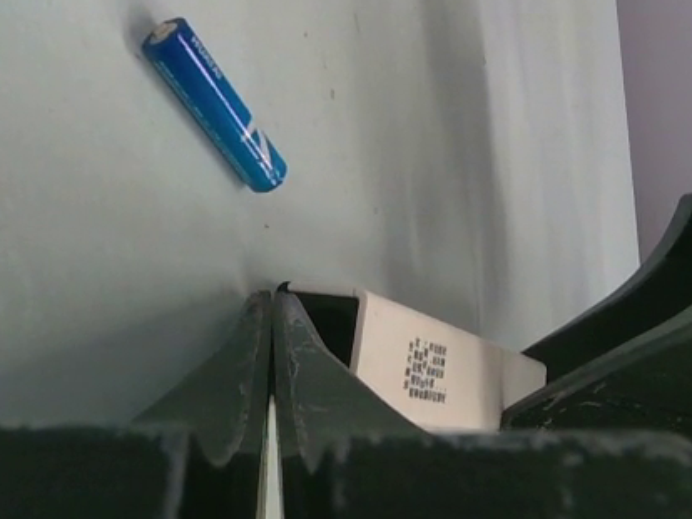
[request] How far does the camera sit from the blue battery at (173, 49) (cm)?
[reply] 13.0
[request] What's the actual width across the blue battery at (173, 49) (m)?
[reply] 0.010
